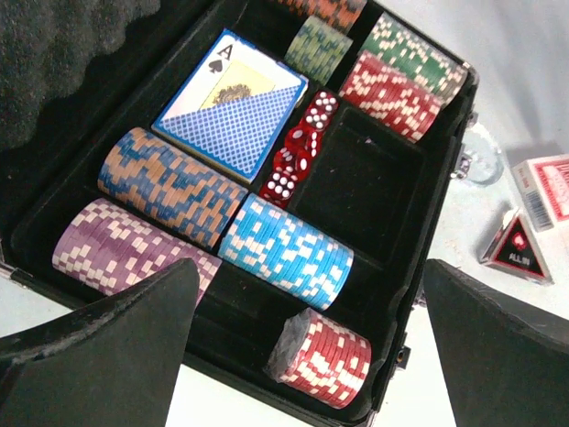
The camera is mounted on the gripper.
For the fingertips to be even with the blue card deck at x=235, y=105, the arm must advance 0.13 metres.
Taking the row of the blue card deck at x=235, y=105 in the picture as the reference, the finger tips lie below it.
